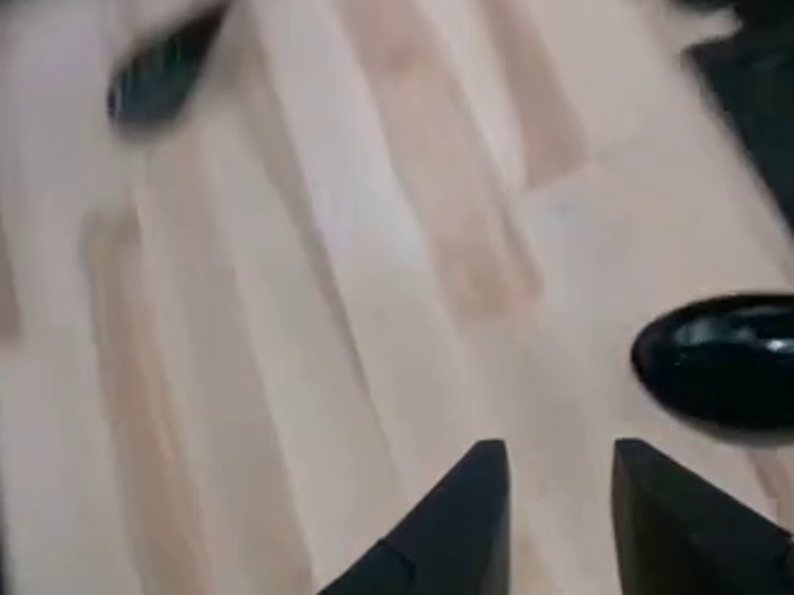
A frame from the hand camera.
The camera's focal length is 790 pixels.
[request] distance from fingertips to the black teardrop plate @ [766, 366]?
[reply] Estimated at 9.1 cm.
